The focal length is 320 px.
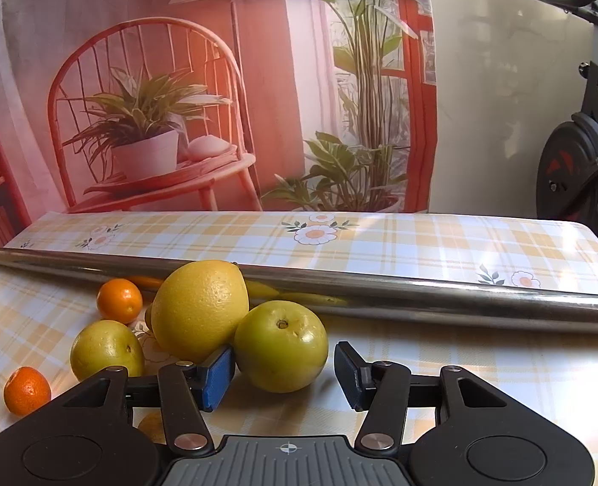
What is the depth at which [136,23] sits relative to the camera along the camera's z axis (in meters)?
0.425

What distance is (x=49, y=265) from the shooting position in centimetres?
26.7

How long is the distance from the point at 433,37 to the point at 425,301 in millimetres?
770

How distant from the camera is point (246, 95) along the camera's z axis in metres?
0.585

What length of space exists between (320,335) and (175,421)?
85mm

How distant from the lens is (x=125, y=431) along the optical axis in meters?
0.050

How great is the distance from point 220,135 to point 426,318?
0.561m

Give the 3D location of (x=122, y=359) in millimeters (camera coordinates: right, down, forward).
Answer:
(-96, 61, 145)

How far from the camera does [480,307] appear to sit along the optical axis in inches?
6.25

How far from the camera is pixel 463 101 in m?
0.959

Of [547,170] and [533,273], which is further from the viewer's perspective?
[547,170]

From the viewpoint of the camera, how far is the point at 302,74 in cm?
59.8

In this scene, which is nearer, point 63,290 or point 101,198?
point 63,290

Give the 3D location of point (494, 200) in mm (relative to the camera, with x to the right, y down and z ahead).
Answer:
(796, -194, 1111)

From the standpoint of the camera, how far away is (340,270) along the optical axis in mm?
239

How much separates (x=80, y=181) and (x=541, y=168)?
4.535 ft

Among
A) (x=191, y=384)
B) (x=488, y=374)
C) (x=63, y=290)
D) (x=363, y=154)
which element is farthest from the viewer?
(x=363, y=154)

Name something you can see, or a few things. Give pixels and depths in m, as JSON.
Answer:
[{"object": "smaller yellow fruit", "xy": [107, 356], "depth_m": 0.139}, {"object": "long steel pole", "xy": [384, 292], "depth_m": 0.175}, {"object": "green apple", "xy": [281, 345], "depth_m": 0.125}, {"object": "large yellow citrus", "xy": [200, 309], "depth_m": 0.146}]
